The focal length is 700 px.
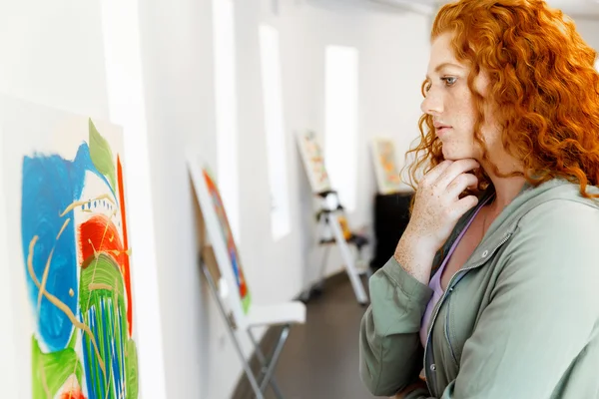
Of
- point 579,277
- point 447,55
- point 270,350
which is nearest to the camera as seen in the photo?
point 579,277

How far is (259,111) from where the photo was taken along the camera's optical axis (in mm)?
5473

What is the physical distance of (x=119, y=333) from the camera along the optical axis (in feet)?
5.26

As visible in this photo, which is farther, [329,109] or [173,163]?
[329,109]

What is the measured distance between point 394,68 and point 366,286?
10.5 feet

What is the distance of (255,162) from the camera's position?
5.30 metres

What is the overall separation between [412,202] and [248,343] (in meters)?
3.18

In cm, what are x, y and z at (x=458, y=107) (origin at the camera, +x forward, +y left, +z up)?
(155, -35, 20)

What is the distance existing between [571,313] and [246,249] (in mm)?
3820

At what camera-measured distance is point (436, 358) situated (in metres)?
1.53

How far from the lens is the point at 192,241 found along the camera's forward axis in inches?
133

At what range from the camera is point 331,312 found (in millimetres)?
6711

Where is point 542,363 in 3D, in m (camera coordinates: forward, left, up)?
(1.24, -0.43, -0.29)

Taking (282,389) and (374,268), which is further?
(374,268)

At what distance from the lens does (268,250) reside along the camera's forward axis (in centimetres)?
581

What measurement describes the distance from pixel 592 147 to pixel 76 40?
1.14 m

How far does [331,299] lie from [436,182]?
18.9ft

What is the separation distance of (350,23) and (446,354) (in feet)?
24.2

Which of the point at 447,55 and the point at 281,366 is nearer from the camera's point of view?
the point at 447,55

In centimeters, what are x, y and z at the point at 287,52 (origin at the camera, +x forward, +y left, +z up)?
(649, 12, 137)

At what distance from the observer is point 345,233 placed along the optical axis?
305 inches

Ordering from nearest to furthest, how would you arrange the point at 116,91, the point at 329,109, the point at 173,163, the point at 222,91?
1. the point at 116,91
2. the point at 173,163
3. the point at 222,91
4. the point at 329,109

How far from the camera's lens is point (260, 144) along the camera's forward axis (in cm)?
550
